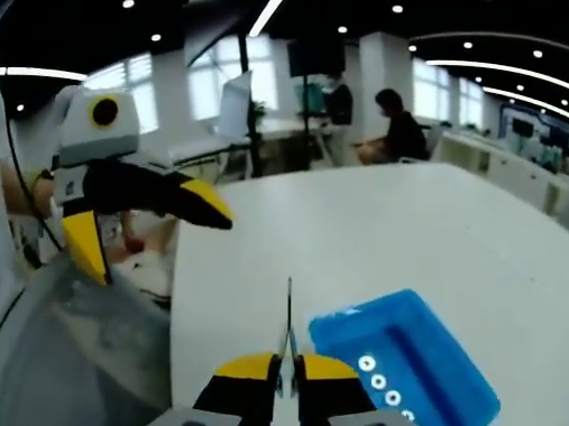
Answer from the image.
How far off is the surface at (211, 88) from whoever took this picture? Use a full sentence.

The range from the camera to the surface at (211, 88) is 314.4 cm.

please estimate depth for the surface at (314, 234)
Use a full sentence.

Looking through the camera, the surface at (314, 234) is about 42.8 cm away.

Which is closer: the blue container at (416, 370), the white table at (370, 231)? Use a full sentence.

Measured from the camera, the closer of the blue container at (416, 370) and the white table at (370, 231) is the blue container.

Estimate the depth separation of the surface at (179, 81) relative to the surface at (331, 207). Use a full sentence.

The distance from the camera to the surface at (179, 81) exceeds that to the surface at (331, 207) by 243.9 cm.

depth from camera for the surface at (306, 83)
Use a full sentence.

The surface at (306, 83) has a depth from the camera of 158.9 cm.

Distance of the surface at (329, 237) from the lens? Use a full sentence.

Measured from the camera, the surface at (329, 237) is 42.0 cm away.

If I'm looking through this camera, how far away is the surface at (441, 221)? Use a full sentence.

Along the camera's viewing axis, the surface at (441, 221) is 45.3 cm out.

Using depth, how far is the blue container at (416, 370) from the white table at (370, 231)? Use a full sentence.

The direct distance between the blue container at (416, 370) and the white table at (370, 231) works out to 28.3 cm.

